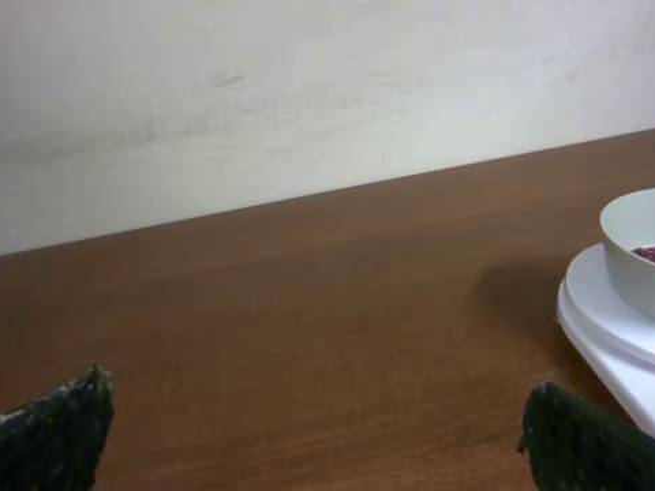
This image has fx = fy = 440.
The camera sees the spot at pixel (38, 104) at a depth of 53.3 cm.
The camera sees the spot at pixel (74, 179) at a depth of 58.0 cm.
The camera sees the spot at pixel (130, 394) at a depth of 34.5 cm.
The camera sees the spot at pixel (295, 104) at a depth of 56.8 cm.
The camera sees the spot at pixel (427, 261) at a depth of 44.0 cm.
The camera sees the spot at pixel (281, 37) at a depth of 53.0 cm.
